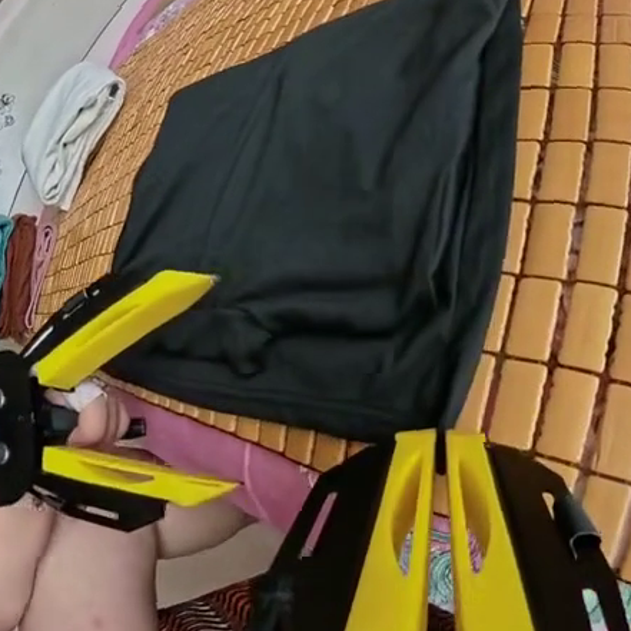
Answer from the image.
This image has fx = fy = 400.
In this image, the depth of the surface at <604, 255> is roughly 15 centimeters.
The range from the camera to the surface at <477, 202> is 20 centimeters.
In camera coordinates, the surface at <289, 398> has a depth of 24 centimeters.
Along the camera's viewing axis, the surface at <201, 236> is 36 centimeters out.
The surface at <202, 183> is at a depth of 39 centimeters.
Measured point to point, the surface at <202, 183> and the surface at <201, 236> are 6 centimeters apart.
